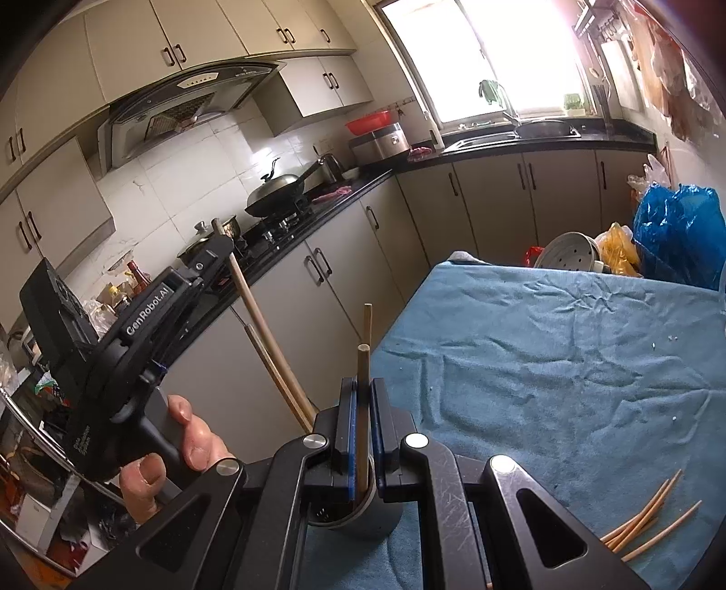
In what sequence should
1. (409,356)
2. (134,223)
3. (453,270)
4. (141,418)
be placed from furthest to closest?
(134,223)
(453,270)
(409,356)
(141,418)

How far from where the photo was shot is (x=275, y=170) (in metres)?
1.471

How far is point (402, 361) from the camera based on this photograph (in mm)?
392

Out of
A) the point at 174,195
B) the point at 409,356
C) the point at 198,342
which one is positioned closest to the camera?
the point at 409,356

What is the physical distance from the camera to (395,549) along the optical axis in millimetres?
195

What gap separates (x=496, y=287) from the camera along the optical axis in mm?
425

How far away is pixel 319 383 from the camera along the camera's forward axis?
1.176 m

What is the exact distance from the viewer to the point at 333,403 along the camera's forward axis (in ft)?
4.077

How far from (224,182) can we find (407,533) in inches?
62.33

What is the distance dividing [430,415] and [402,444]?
0.834ft

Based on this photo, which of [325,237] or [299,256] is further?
[325,237]

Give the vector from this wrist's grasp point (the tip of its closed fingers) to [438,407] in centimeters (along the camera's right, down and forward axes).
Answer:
(9.5, 7.6, 18.2)

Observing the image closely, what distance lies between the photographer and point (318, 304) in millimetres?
1133

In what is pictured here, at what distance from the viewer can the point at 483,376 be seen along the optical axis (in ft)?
1.036

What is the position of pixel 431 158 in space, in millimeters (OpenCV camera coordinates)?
(379, -793, 1234)

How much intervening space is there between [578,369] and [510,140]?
4.125 ft

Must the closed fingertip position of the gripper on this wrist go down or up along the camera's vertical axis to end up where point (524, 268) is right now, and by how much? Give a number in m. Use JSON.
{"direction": "up", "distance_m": 0.115}

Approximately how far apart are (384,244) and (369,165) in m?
0.506

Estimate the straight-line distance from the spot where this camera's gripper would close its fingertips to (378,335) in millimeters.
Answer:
1325

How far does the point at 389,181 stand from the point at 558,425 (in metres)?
1.432

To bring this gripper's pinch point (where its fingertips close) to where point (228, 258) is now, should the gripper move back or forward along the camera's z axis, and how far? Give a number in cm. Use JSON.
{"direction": "forward", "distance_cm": 6.0}

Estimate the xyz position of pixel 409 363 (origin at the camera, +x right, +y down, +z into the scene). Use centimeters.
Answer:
(7.3, 7.1, 38.4)

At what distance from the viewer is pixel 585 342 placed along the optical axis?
270mm

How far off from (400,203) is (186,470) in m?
1.572

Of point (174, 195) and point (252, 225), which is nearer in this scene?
point (174, 195)

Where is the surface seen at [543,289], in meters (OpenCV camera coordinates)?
(0.295, -0.038, 0.370)

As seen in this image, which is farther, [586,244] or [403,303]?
[403,303]
